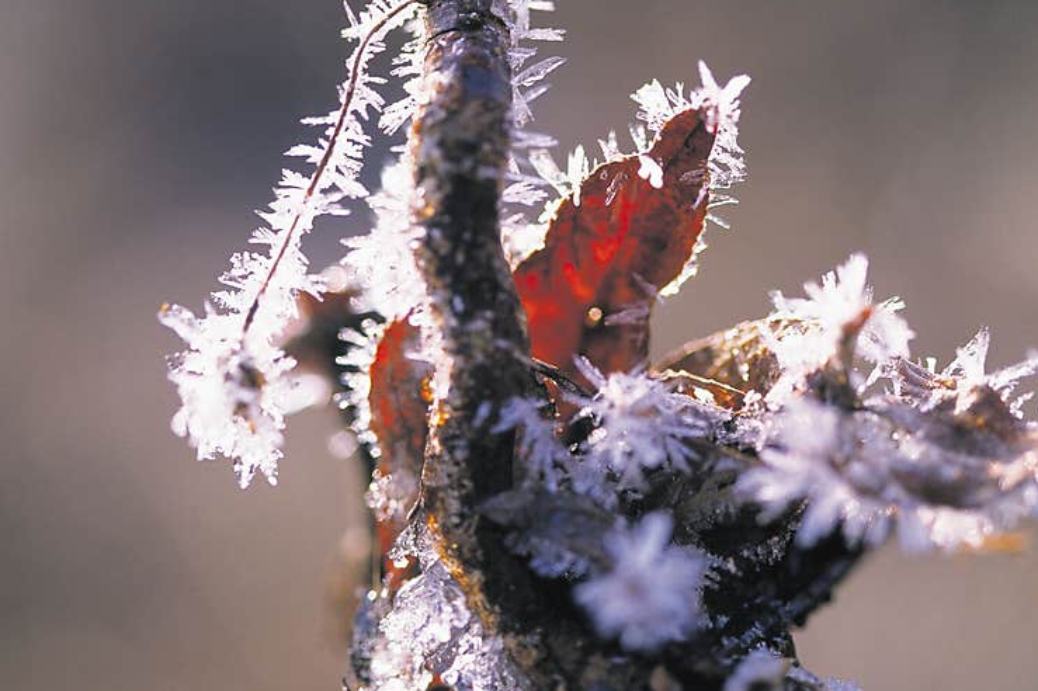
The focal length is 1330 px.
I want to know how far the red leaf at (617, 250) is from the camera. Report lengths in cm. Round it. 10
